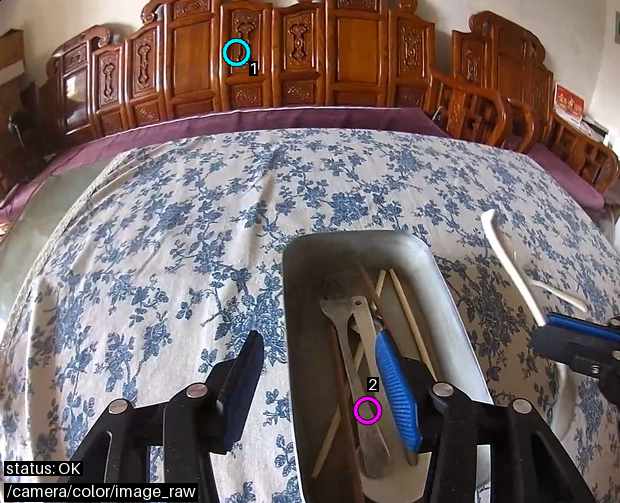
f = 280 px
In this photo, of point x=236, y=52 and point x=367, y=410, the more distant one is point x=236, y=52.
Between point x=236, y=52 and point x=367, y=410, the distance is 1261 millimetres.
